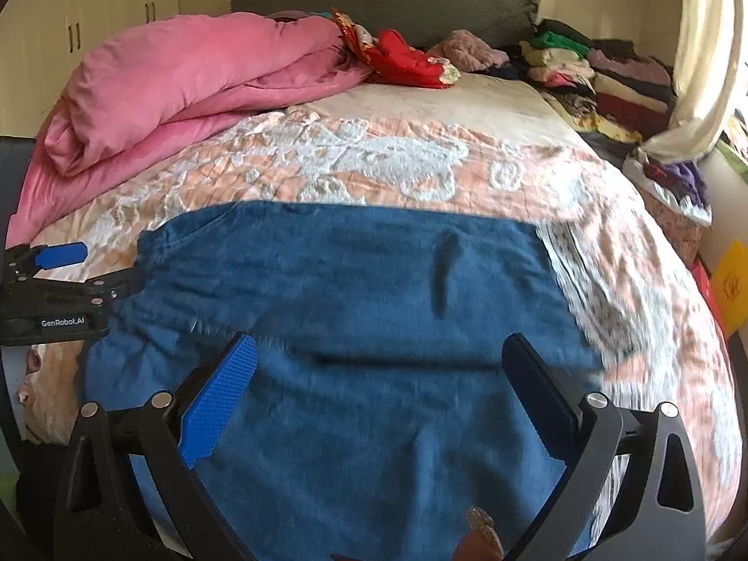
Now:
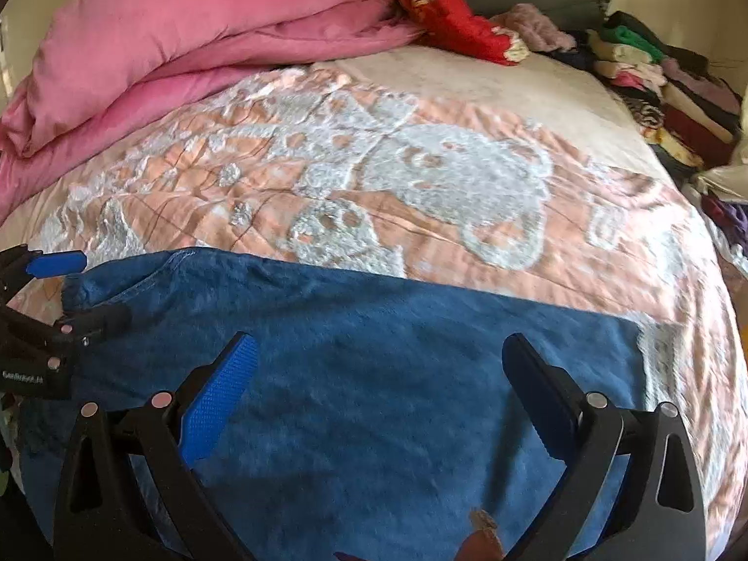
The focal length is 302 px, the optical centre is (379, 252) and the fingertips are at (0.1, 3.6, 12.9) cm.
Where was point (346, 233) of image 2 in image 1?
[331, 194]
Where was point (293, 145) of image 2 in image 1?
[289, 158]
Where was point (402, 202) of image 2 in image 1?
[362, 175]
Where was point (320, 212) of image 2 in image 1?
[315, 185]
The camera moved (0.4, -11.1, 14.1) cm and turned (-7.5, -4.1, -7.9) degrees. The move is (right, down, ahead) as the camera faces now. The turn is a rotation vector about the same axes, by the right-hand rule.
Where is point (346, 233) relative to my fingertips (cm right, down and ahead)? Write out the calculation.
Match in image 1: (331, 194)
Lens distortion: small
With the camera's turn undone = (331, 194) rotated by (7.5, 4.1, 7.9) degrees = (363, 148)
Disparity in y = 148 - 233 = -85 px
Pixels from centre = 148 - 252 = -104 px
Depth = (focal length · move down - pixels from centre · move ahead) / disparity = (302 · (-11.1) - (-104) · 14.1) / (-85) = (-3352.2 - (-1466.4)) / (-85) = -1885.8 / (-85) = 22.2 cm
Right of the camera = (x - centre x) · depth / focal length = (346 - 379) · 22.2 / 302 = -2.4 cm
Down from the camera = (y - centre y) · depth / focal length = (233 - 252) · 22.2 / 302 = -1.4 cm
From the fingertips = (right, down, depth) - fingertips = (-2.4, -1.4, 22.2) - (0.1, 3.6, 12.9) = (-2.5, -5.0, 9.3) cm
Would closing now pinch that exact spot? no
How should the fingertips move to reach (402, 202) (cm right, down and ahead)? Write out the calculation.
Match in image 1: (362, 175)
Lens distortion: small
With the camera's turn undone = (362, 175) rotated by (7.5, 4.1, 7.9) degrees = (397, 131)
Disparity in y = 131 - 202 = -71 px
Pixels from centre = 131 - 252 = -121 px
Depth = (focal length · move down - pixels from centre · move ahead) / disparity = (302 · (-11.1) - (-121) · 14.1) / (-71) = (-3352.2 - (-1706.1)) / (-71) = -1646.1 / (-71) = 23.2 cm
Right of the camera = (x - centre x) · depth / focal length = (402 - 379) · 23.2 / 302 = 1.8 cm
Down from the camera = (y - centre y) · depth / focal length = (202 - 252) · 23.2 / 302 = -3.8 cm
From the fingertips = (right, down, depth) - fingertips = (1.8, -3.8, 23.2) - (0.1, 3.6, 12.9) = (1.7, -7.4, 10.3) cm
Would closing now pinch that exact spot? no
